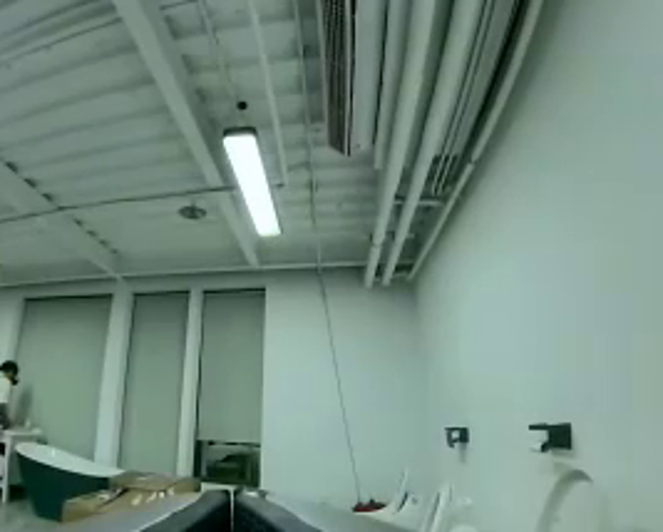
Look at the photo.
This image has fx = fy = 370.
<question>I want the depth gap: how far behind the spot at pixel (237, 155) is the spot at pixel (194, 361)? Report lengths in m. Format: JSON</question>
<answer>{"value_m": 1.73}</answer>
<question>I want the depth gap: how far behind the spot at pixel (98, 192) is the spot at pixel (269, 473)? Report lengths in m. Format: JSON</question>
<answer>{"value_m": 0.50}</answer>
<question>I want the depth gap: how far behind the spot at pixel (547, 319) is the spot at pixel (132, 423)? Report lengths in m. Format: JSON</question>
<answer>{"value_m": 1.99}</answer>
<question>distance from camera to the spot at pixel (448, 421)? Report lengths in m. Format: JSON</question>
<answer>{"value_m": 2.76}</answer>
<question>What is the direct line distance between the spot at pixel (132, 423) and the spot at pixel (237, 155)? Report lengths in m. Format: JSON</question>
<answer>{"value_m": 3.29}</answer>
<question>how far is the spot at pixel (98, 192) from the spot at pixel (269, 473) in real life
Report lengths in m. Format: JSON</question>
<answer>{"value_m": 3.07}</answer>
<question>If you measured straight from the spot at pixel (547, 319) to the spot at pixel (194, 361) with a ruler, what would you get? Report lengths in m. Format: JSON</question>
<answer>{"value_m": 3.39}</answer>
